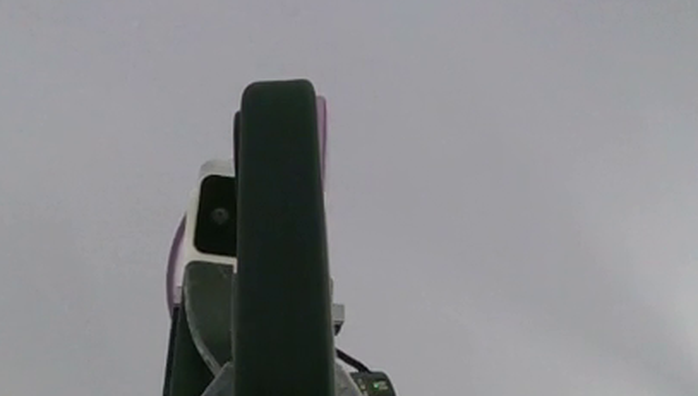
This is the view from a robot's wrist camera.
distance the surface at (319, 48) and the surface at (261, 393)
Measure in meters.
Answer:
Between the surface at (319, 48) and the surface at (261, 393), the distance is 0.744 m.
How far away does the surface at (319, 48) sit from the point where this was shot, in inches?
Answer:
The distance between the lens and the surface at (319, 48) is 31.9 in.
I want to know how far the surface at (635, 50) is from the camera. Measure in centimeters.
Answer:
The estimated depth of the surface at (635, 50) from the camera is 85.0 cm.
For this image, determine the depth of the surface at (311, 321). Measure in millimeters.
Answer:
Relative to the camera, the surface at (311, 321) sits at a depth of 95 mm.
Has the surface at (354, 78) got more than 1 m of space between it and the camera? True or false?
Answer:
false
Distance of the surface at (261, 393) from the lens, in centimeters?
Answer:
Seen from the camera, the surface at (261, 393) lies at a depth of 8.9 cm.
